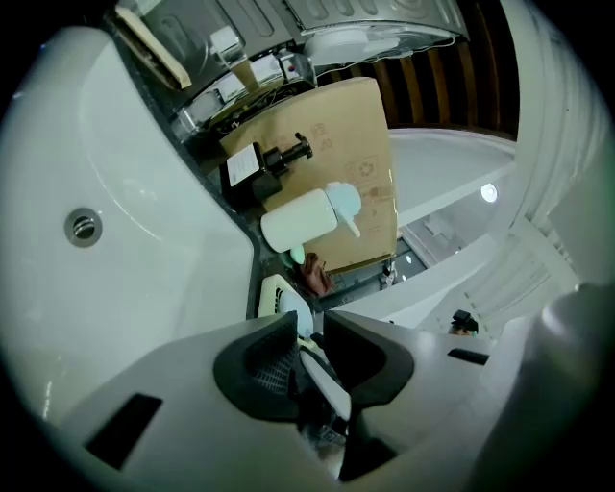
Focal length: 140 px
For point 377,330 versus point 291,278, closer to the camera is point 377,330.
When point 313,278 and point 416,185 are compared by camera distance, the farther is point 416,185.
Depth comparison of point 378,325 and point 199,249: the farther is point 199,249.
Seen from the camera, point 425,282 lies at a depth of 1.177 m.
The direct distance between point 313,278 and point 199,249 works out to 0.299 m.
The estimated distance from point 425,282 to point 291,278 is 1.481 m.
